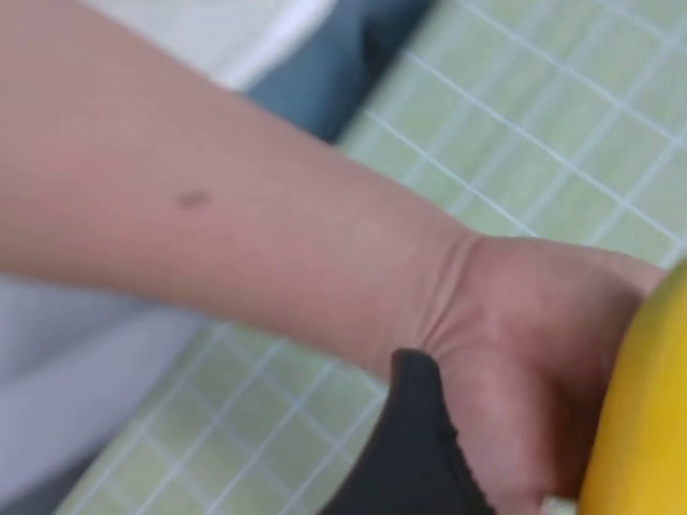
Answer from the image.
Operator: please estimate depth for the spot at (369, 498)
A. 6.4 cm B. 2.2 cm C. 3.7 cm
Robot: A
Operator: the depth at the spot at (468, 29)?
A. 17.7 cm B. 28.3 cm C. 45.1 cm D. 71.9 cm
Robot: C
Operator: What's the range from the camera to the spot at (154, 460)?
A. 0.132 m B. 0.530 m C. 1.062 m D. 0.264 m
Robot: B
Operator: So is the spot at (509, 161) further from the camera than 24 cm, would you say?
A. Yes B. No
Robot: A
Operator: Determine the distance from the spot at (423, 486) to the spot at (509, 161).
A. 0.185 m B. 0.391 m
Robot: B
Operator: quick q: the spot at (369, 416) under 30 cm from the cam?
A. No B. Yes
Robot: A
